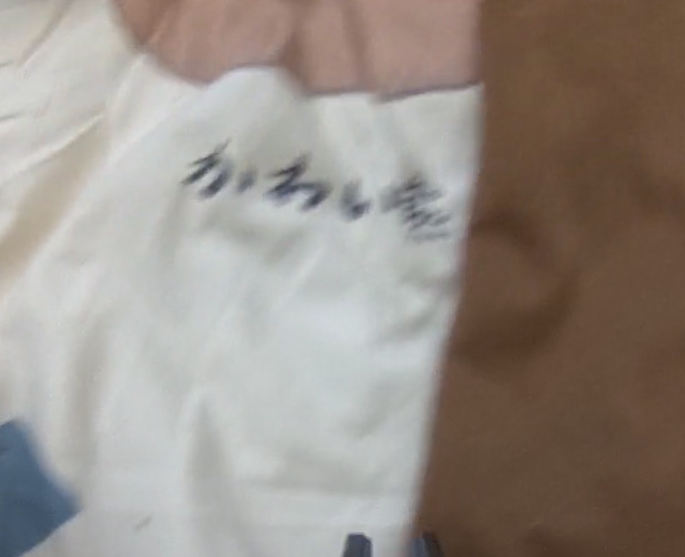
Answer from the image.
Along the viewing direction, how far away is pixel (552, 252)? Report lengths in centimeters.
20.6 cm or so.
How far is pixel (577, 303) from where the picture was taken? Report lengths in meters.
0.202 m from the camera.
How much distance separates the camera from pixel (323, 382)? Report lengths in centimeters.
I'd say 19.1 cm.
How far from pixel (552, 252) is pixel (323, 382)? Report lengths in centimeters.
Approximately 9.1 cm.
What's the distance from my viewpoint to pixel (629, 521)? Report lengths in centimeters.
The depth is 18.4 cm.
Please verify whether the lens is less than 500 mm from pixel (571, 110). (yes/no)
Yes
